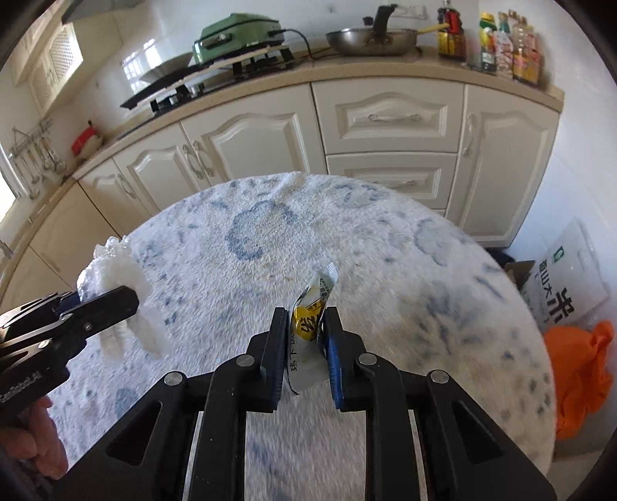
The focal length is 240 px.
Which is at less depth: the point at x=274, y=395 or the point at x=348, y=134?
a) the point at x=348, y=134 b) the point at x=274, y=395
b)

is the camera less than 8.9 cm away from the point at x=145, y=401
a) Yes b) No
a)

camera to the point at x=423, y=386 distance pls
a) 3.4 cm b) 6.3 cm
b)

Okay, the point at x=110, y=186 versus the point at x=190, y=116: which one's closer to the camera?
a) the point at x=190, y=116 b) the point at x=110, y=186
a)

